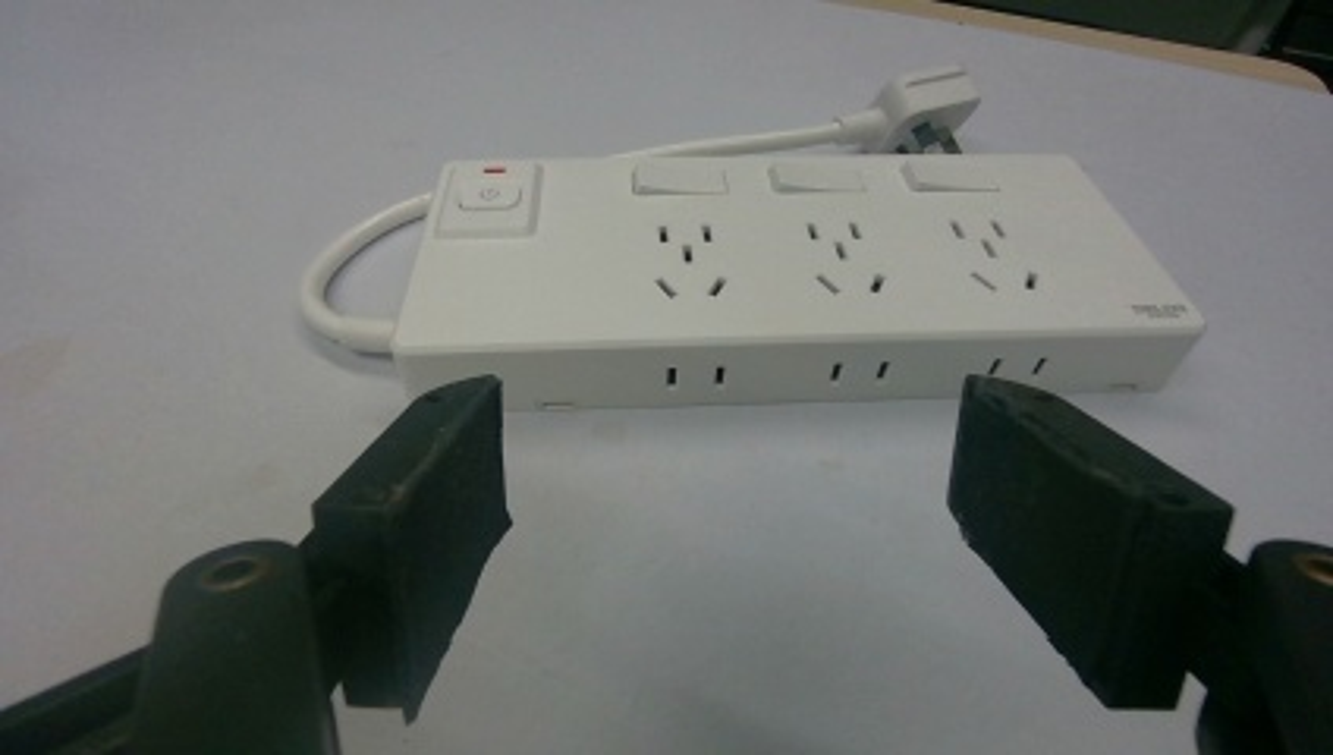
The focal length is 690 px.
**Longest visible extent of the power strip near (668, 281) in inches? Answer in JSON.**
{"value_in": 8.2}

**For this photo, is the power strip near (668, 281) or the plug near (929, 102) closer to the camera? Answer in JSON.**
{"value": "power strip"}

